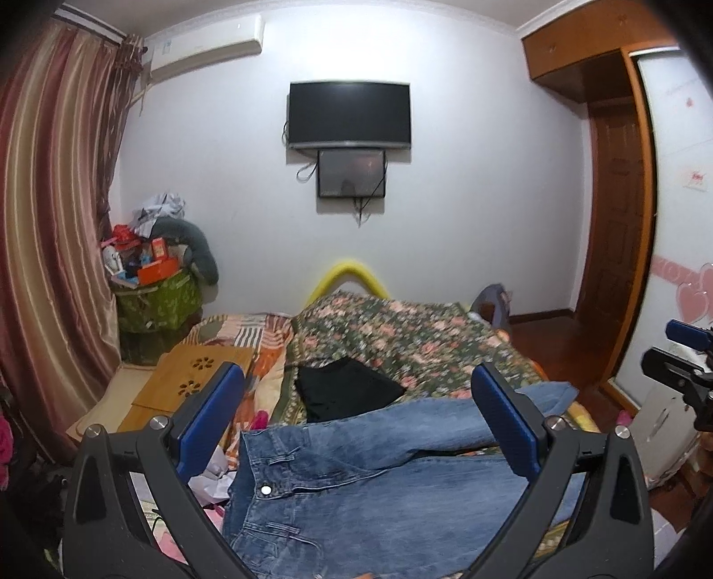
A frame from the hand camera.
Range to the spot at pixel (393, 514)? Use centimeters. -> I'd estimate 28 centimeters.
depth of the spot at pixel (544, 217)
Use centimeters. -> Maybe 180 centimeters.
So how far is the spot at pixel (209, 169) from the spot at pixel (544, 217)? Use centimeters. -> Somewhere around 251 centimeters.
Of the spot at pixel (483, 289) and the spot at pixel (317, 487), which has the smaller depth? -> I'd say the spot at pixel (317, 487).
